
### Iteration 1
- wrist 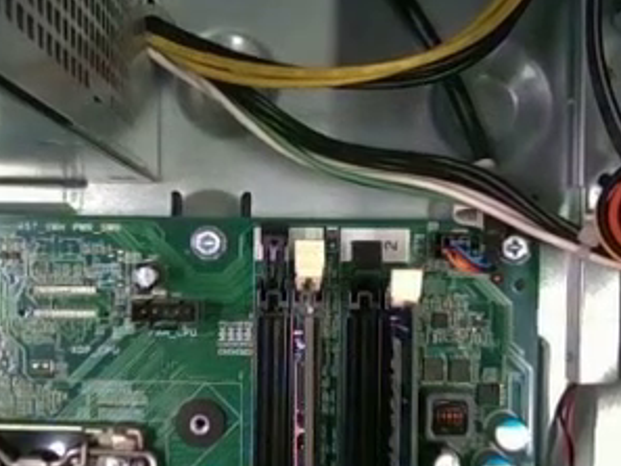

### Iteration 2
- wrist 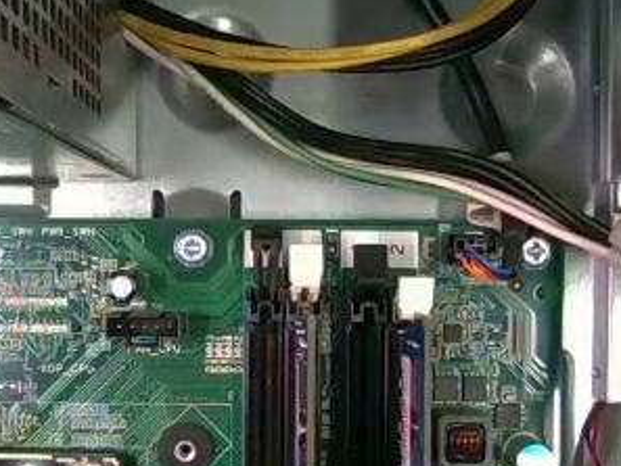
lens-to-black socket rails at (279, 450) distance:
15.8 centimetres
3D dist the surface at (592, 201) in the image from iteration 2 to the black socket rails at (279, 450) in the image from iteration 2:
9.0 centimetres
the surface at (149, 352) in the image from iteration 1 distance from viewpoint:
19.5 centimetres
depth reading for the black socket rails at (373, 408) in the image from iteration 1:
18.9 centimetres
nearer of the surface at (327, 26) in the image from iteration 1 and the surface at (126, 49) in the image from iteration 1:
the surface at (126, 49) in the image from iteration 1
